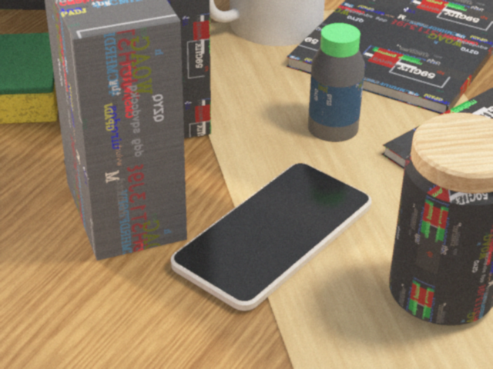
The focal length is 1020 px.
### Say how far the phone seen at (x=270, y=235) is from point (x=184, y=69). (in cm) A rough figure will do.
around 16 cm

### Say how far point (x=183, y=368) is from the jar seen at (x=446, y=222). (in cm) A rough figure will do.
around 19 cm

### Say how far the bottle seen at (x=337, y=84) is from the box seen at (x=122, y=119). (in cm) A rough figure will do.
around 21 cm

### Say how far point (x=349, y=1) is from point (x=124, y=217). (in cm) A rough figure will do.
around 40 cm

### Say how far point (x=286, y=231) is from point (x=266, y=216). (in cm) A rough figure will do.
around 2 cm

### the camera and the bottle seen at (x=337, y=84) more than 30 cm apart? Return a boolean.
true

